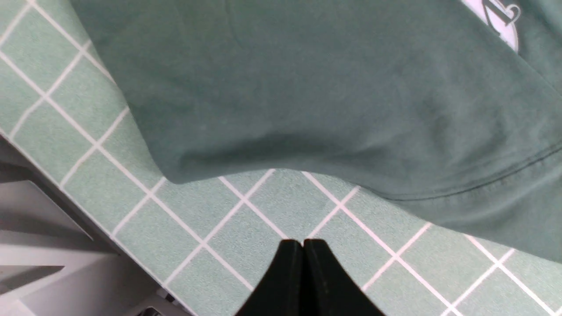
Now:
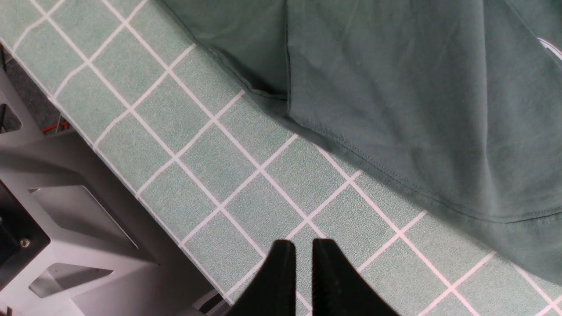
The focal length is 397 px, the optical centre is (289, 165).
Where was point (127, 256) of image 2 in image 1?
[80, 250]
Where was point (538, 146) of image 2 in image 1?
[473, 110]
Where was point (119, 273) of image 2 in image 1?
[71, 268]
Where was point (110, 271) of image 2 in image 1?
[61, 267]
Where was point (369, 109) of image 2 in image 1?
[297, 81]
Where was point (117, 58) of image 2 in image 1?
[26, 41]
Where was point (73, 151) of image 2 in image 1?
hidden
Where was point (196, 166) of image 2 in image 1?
[119, 152]
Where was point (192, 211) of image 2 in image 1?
[119, 201]
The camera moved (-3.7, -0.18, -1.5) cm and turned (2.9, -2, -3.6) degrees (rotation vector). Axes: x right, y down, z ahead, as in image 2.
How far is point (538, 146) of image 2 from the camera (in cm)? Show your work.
Match in image 1: (473, 110)
Lens distortion: small
With the camera's turn undone = (473, 110) rotated by (-2.9, 2, 3.6) degrees = (492, 142)
Parallax in x = 492 − 538 = -46 px
Pixels from centre = 492 − 289 = 203 px
Depth = (focal length × move right − pixels from centre × move ahead) / parallax = (397 × (-3.7) − 203 × (-1.5)) / (-46) = (-1468.9 − (-304.5)) / (-46) = -1164.4 / (-46) = 25.3 cm
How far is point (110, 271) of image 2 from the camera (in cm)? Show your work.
Match in image 1: (61, 267)
Lens distortion: small
With the camera's turn undone = (61, 267) rotated by (-2.9, 2, 3.6) degrees = (70, 272)
Parallax in x = 70 − 110 = -40 px
Pixels from centre = 70 − 289 = -219 px
Depth = (focal length × move right − pixels from centre × move ahead) / parallax = (397 × (-3.7) − (-219) × (-1.5)) / (-40) = (-1468.9 − 328.5) / (-40) = -1797.4 / (-40) = 44.9 cm
